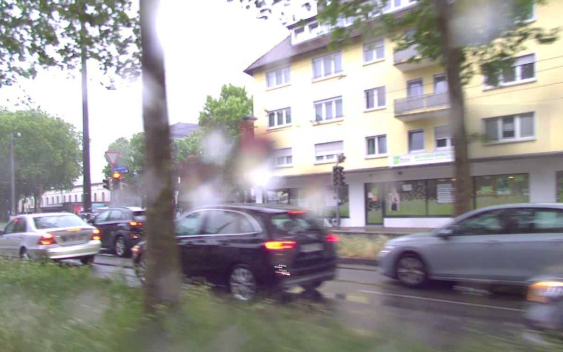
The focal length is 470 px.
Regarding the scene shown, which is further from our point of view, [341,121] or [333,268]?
[341,121]

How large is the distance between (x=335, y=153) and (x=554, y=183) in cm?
1248

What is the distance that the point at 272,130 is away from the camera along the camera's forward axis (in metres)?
33.6

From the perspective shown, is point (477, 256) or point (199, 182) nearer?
point (477, 256)

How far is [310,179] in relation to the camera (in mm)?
29611

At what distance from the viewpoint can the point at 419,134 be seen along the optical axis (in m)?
26.2

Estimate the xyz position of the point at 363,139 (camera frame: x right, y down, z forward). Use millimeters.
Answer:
(4960, -2110, 28382)

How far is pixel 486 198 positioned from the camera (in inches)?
1075

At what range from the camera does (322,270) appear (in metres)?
7.11

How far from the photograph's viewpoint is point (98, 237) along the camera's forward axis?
471 inches

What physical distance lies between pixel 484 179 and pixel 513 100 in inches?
268

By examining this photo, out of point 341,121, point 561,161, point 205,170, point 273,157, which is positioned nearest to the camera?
point 561,161

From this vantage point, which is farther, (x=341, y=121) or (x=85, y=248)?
(x=341, y=121)

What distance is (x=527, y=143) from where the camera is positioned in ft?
73.0

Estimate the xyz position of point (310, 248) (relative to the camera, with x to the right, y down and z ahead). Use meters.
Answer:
(0.44, 1.07, 7.07)

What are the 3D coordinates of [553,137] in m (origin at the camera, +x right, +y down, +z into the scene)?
(12.51, -1.69, 21.57)

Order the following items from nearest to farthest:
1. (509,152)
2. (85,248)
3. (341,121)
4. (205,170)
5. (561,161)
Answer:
(85,248), (561,161), (509,152), (341,121), (205,170)

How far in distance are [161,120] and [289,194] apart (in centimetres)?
2759

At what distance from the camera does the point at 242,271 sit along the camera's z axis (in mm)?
7010

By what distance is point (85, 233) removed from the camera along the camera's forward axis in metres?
11.7

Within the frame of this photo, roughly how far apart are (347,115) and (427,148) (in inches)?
228

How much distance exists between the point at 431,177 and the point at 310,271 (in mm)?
19866

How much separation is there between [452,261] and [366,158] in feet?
68.8
